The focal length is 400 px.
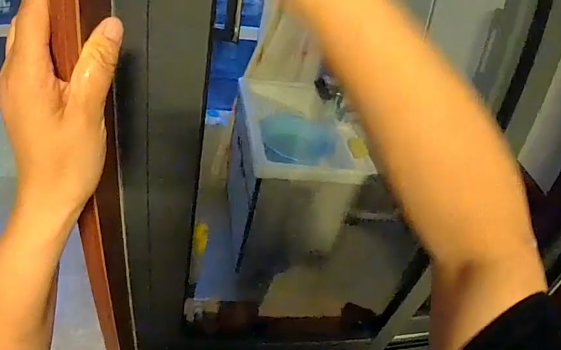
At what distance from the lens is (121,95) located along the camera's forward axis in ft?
0.994

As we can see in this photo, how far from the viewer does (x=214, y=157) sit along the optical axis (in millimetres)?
2218

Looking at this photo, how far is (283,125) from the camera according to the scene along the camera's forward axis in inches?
68.44

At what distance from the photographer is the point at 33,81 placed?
16.8cm

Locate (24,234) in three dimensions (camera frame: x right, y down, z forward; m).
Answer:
(-0.145, 0.034, 0.192)

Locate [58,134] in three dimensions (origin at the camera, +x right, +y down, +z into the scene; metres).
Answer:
(-0.110, -0.021, 0.178)

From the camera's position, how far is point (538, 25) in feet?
1.114

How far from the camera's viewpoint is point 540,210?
2.503 ft

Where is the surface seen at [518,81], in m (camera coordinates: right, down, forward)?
(0.273, -0.103, 0.382)

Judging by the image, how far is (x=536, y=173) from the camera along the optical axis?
2.592 feet

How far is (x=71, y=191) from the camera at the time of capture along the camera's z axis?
0.652 feet

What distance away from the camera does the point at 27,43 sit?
16.4 centimetres
